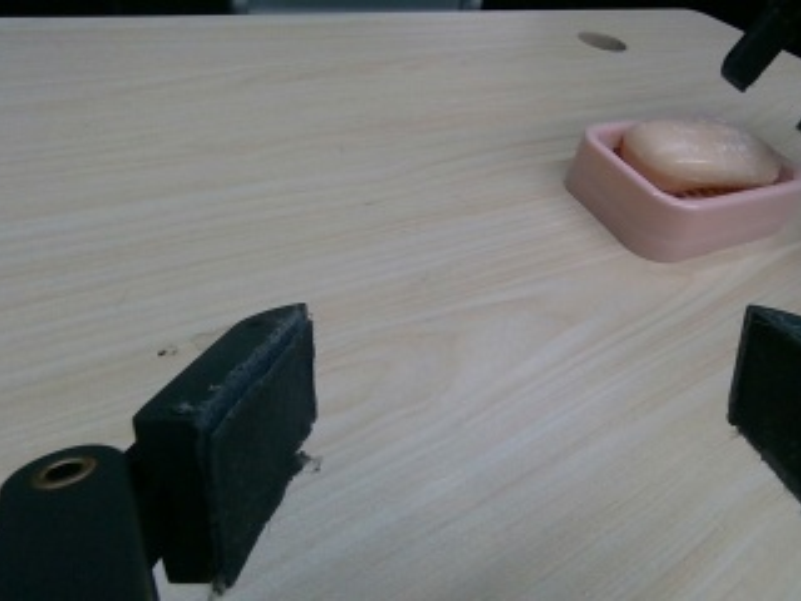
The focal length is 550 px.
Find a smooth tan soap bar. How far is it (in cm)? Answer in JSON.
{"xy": [699, 156], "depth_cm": 28.4}
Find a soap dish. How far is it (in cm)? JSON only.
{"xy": [672, 229], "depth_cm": 27.1}
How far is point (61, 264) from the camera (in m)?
0.212
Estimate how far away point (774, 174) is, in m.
0.303
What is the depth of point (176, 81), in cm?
32.4
